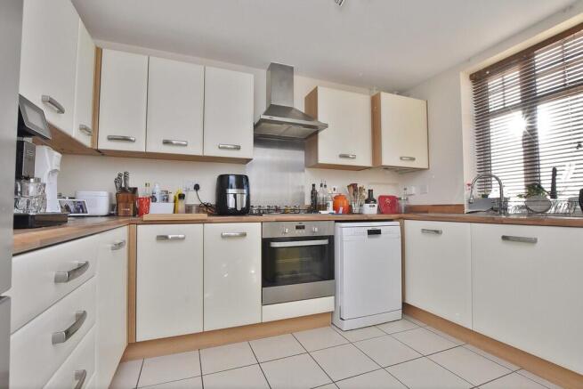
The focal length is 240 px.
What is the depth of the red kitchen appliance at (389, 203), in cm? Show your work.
Endpoints: (377, 204), (399, 204)
Actual span ≈ 23.6 cm
Span in pixels = 399 - 377 = 22 px
Depth = focal length * actual span / span in pixels = 240 * 23.6 / 22 = 257.5 cm
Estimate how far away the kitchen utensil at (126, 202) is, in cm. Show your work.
Endpoints: (129, 188), (129, 216)
Actual span ≈ 20.9 cm
Span in pixels = 216 - 188 = 28 px
Depth = focal length * actual span / span in pixels = 240 * 20.9 / 28 = 179.1 cm
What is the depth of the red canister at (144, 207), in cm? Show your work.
Endpoints: (142, 196), (142, 216)
Actual span ≈ 14.6 cm
Span in pixels = 216 - 196 = 20 px
Depth = focal length * actual span / span in pixels = 240 * 14.6 / 20 = 175.2 cm
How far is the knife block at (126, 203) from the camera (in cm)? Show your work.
Endpoints: (124, 190), (124, 216)
Actual span ≈ 19.5 cm
Span in pixels = 216 - 190 = 26 px
Depth = focal length * actual span / span in pixels = 240 * 19.5 / 26 = 180.0 cm
